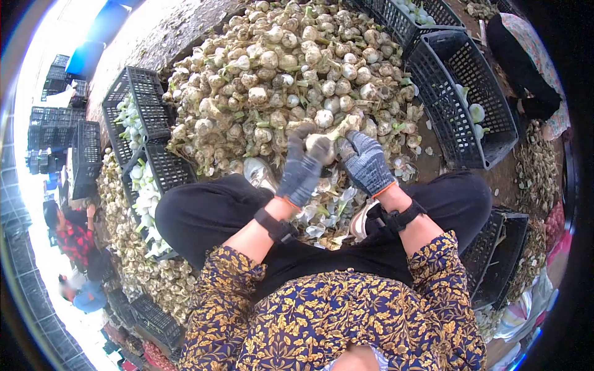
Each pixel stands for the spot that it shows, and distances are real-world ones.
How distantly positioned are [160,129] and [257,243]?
0.719m

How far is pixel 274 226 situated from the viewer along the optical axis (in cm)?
29.8

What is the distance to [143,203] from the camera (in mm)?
607

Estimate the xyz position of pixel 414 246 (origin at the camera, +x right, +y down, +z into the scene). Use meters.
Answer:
(0.207, 0.100, 0.246)

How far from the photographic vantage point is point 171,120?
2.513ft

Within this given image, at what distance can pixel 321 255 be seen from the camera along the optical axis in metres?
0.390

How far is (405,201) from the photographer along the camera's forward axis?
0.837 ft

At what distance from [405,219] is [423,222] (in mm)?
34

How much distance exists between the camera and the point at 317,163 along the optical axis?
0.926 feet

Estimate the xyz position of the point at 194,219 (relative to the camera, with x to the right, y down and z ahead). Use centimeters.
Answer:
(-15.1, 5.6, 28.2)

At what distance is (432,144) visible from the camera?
1.837ft

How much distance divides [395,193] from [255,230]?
22.7 cm

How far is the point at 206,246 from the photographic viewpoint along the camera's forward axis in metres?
0.294

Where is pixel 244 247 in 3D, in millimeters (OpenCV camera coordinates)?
(-67, 99, 285)

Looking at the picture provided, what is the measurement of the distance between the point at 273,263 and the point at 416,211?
0.948 feet

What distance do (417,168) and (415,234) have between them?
1.542 feet

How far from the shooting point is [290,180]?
0.977 ft

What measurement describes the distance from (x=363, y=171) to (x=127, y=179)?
92.1cm
